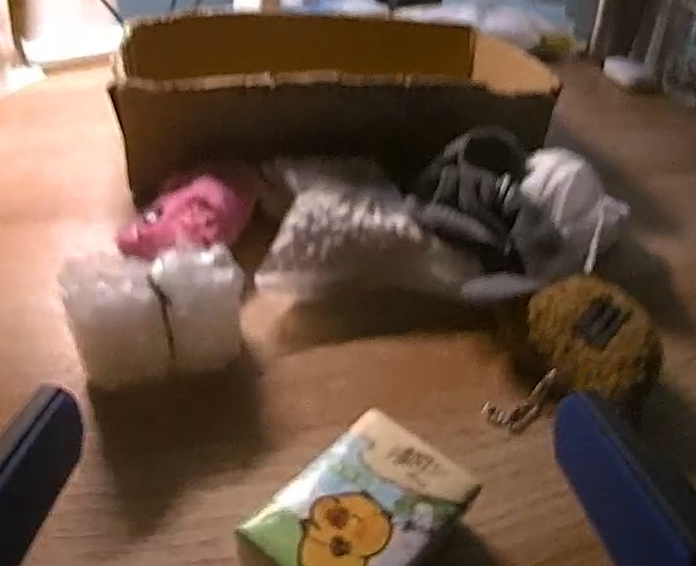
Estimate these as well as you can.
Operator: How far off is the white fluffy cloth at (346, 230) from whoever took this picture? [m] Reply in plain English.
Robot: Relative to the camera, the white fluffy cloth at (346, 230) sits at a depth of 0.247 meters.
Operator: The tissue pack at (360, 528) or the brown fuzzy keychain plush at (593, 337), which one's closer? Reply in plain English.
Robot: In this photo, of the brown fuzzy keychain plush at (593, 337) and the tissue pack at (360, 528), the one closer to the camera is the tissue pack.
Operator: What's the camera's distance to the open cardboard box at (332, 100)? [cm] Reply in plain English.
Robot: The z-distance from the camera to the open cardboard box at (332, 100) is 27.9 centimeters.
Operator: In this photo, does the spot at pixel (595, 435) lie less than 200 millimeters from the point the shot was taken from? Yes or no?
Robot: yes
